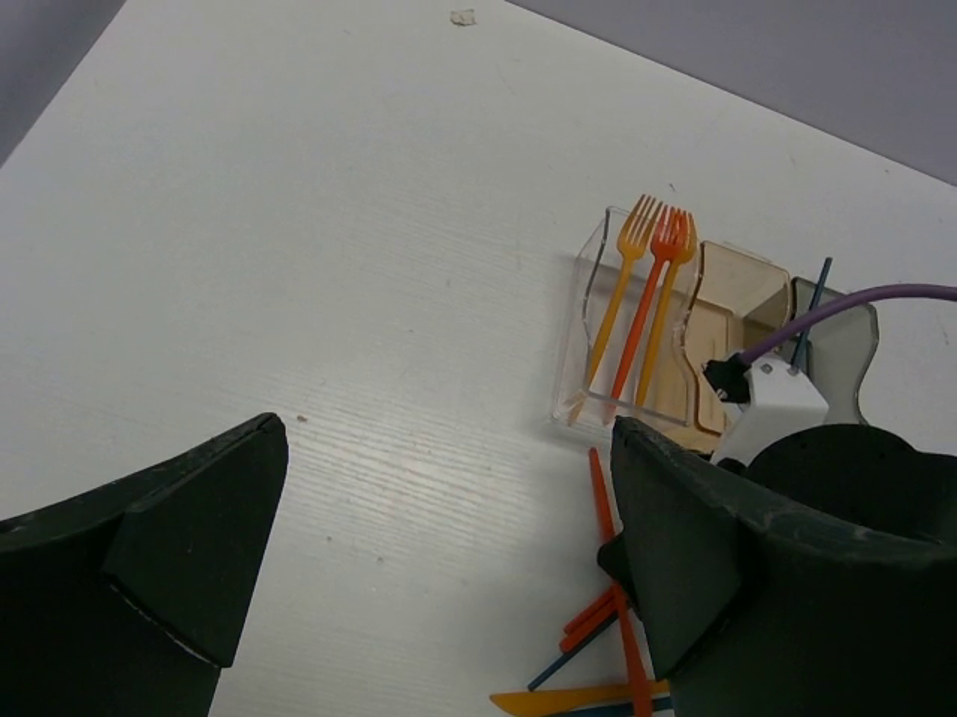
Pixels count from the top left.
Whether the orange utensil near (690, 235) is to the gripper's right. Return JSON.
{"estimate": true}
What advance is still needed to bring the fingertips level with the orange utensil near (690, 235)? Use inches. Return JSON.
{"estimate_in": 11.0}
